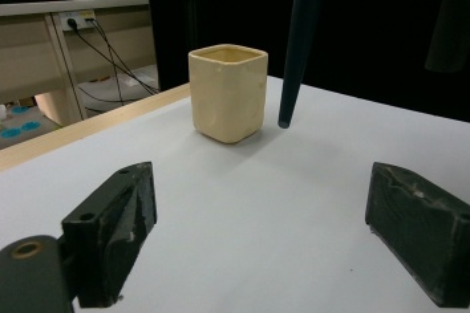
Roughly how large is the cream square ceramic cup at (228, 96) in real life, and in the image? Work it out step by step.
Real size ≈ 13.7 cm
Edges: (228, 44), (228, 142)
Size in the image = 142 - 44 = 98 px
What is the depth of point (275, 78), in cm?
63.4
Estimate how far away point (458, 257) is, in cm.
6.7
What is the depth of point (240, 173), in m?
0.340
